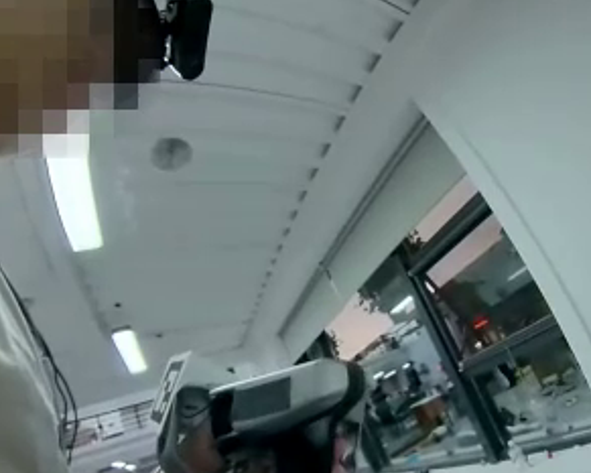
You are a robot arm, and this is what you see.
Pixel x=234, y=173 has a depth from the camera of two hundred thirty-one centimetres.
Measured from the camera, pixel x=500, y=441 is one hundred thirty-one centimetres away.
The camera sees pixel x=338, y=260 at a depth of two hundred seventy-one centimetres.
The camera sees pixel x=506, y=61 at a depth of one hundred twenty centimetres.
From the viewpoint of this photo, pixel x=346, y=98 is two hundred nine centimetres away.
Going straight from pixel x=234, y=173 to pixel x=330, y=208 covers seventy-four centimetres.
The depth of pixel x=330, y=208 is two hundred forty-five centimetres.
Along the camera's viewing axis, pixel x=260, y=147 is two hundred twenty-two centimetres out.
